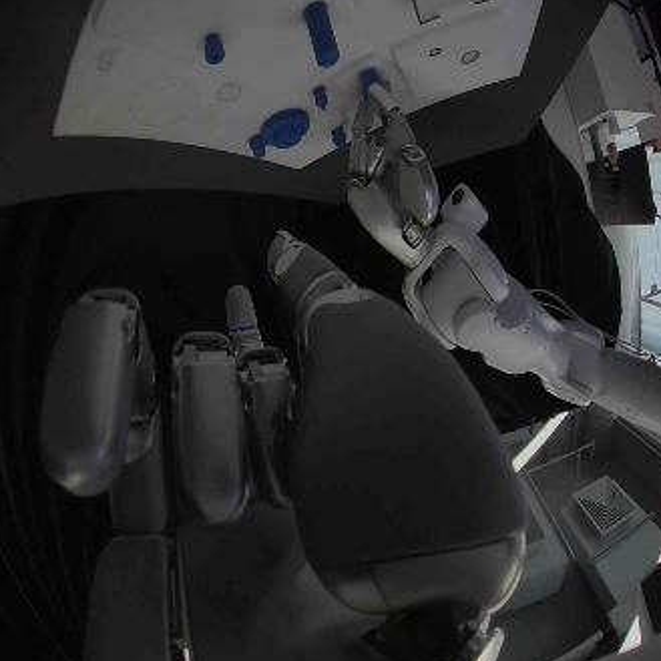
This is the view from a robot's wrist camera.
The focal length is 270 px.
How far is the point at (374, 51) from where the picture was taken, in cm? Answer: roughly 21.1 cm
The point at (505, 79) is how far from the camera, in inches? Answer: roughly 11.0 in
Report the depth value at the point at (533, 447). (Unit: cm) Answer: roughly 154.1 cm
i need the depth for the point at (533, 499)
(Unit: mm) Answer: roughly 2015 mm
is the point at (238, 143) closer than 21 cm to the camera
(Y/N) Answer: N
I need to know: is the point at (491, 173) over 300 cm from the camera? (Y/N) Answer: N
